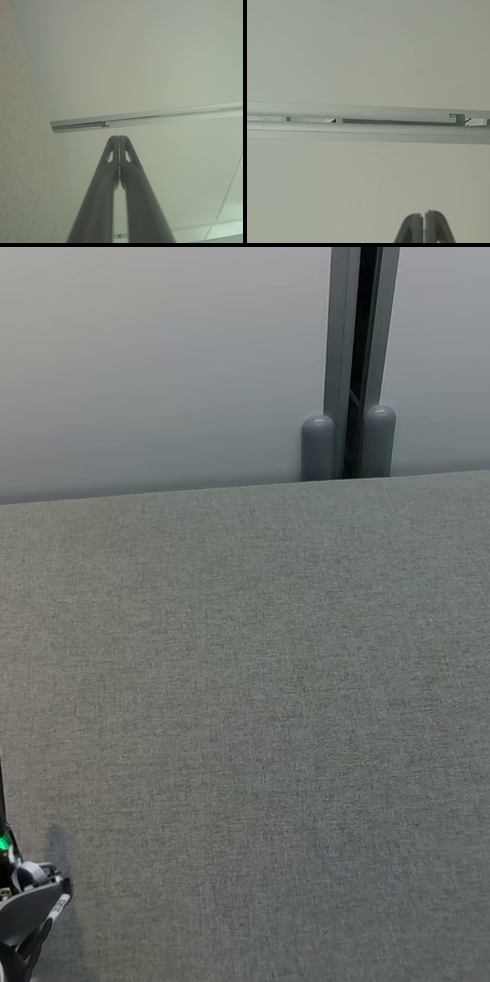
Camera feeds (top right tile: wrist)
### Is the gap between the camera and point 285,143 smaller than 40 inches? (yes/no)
yes

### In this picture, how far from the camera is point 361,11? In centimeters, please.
Roughly 68.5 centimeters from the viewpoint.

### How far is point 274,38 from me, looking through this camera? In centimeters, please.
Looks like 74.3 centimeters.

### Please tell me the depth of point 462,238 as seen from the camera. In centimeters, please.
Close to 76.2 centimeters.

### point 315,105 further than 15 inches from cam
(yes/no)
yes

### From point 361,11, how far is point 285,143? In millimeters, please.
Roughly 341 millimeters.

